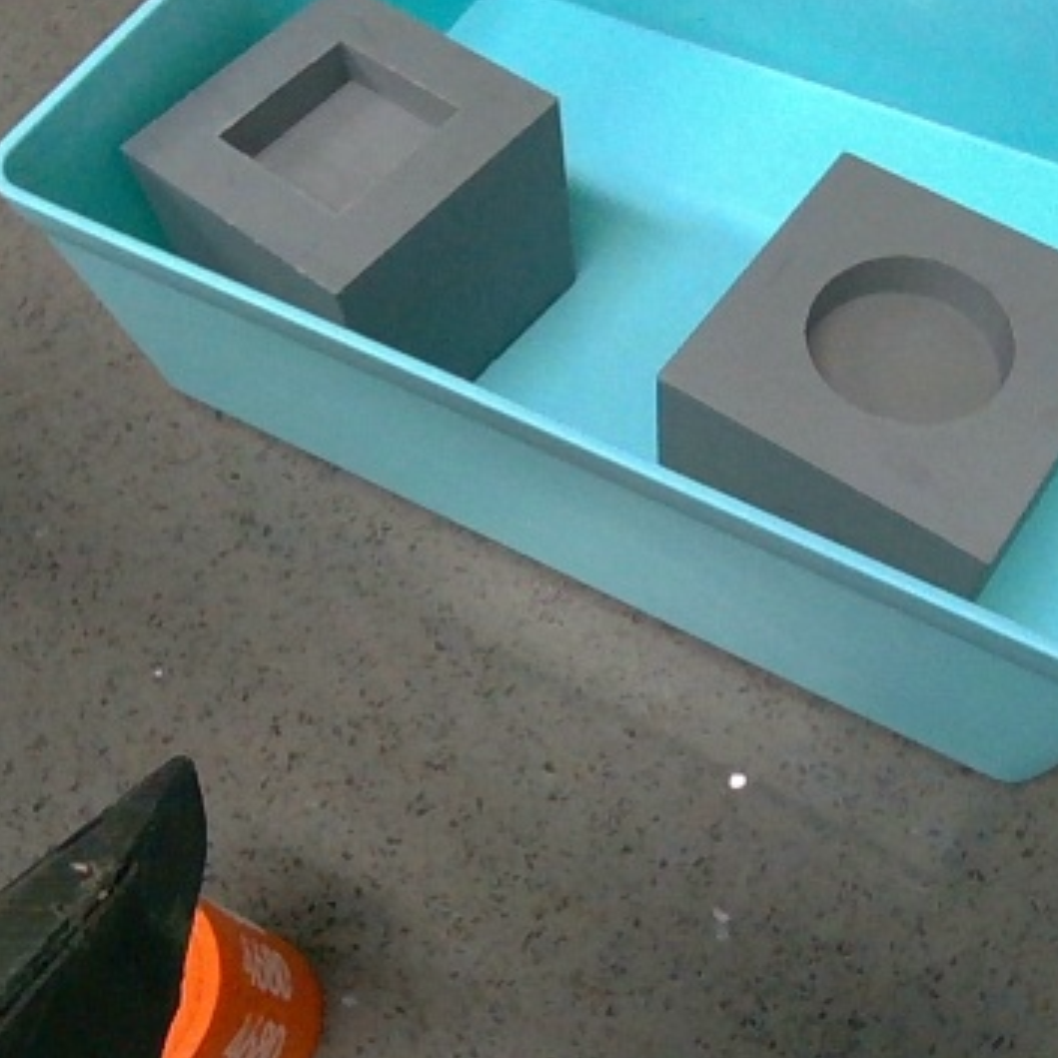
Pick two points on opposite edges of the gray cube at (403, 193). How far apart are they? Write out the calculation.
Real span ≈ 12.7 cm
Edges: (203, 84), (568, 284)
Span in pixels = √((568 − 203)² + (284 − 84)²) = 416 px
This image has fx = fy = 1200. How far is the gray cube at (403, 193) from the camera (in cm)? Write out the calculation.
Distance from the camera = focal length × real span ÷ span in pixels = 1200 × 12.7 ÷ 416 = 36.6 cm
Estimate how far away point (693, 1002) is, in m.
0.30
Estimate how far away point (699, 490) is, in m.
0.25
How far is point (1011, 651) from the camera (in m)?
0.24
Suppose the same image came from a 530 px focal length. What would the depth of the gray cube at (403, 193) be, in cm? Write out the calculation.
Distance from the camera = focal length × real span ÷ span in pixels = 530 × 12.7 ÷ 416 = 16.2 cm
